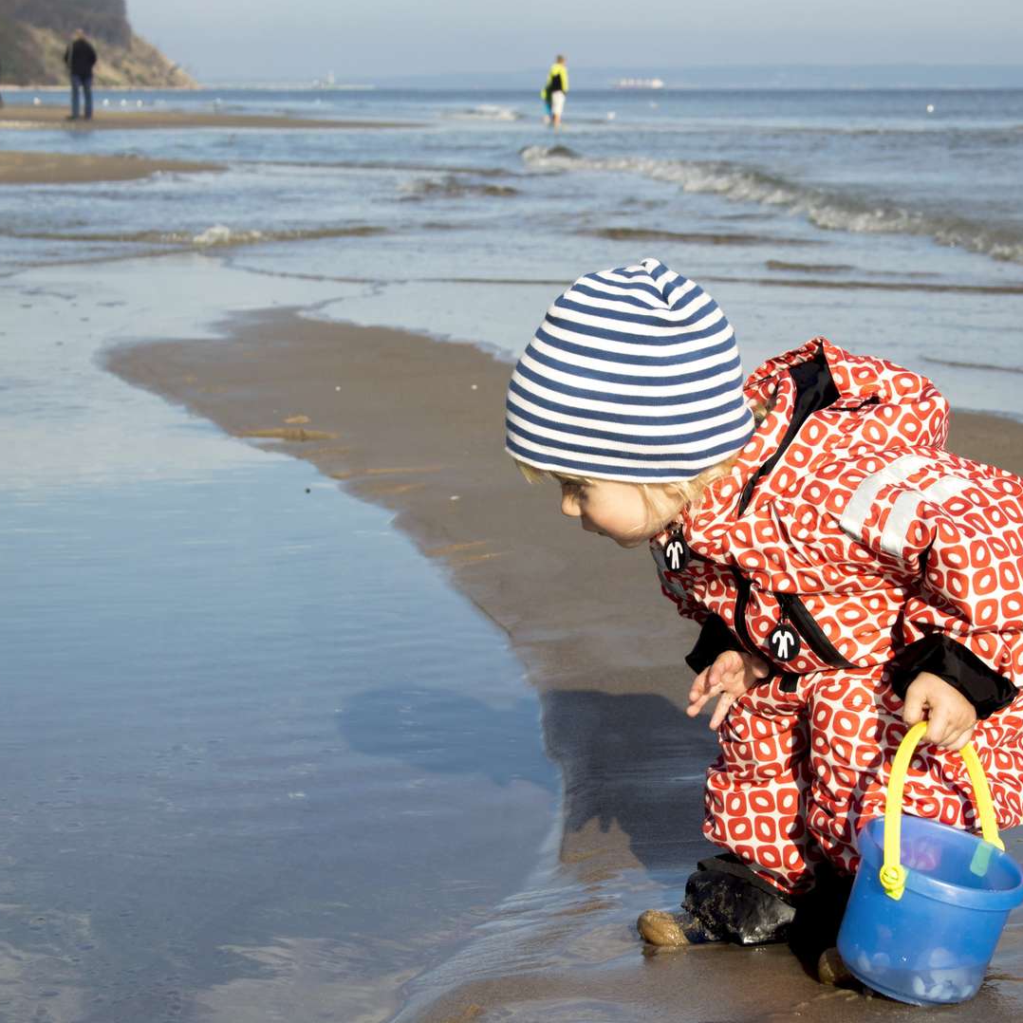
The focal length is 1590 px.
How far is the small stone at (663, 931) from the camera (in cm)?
221.7
